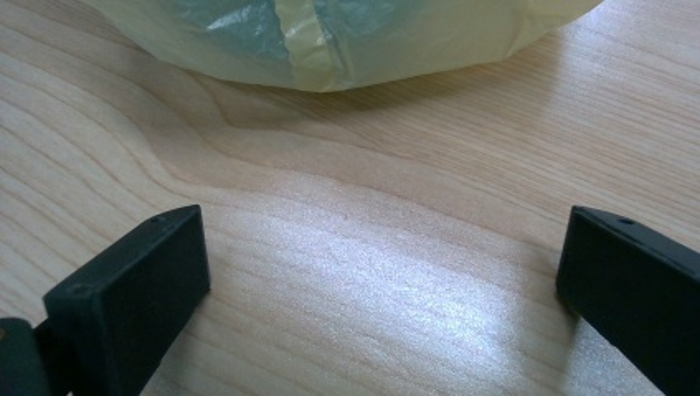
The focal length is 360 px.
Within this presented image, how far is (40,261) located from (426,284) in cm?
11.2

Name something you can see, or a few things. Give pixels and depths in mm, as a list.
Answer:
- bag (347, 38): 106 mm

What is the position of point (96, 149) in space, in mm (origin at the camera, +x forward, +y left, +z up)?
(120, 85, 17)

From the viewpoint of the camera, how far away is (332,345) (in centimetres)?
9.4

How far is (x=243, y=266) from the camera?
0.10 metres

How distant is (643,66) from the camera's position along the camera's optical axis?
0.14 meters

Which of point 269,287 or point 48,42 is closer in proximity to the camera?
point 269,287

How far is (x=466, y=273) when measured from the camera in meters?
0.10

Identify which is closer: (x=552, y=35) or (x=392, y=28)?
(x=392, y=28)

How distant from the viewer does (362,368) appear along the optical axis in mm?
91

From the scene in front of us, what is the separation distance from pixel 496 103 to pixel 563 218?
0.153 ft

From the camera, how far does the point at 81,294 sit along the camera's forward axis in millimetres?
55

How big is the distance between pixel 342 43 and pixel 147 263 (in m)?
0.08

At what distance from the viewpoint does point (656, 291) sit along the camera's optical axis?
64 millimetres

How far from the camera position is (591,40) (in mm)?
141

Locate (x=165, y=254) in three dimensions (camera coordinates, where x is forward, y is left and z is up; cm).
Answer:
(7.1, 3.6, -1.1)

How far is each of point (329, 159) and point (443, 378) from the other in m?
0.07
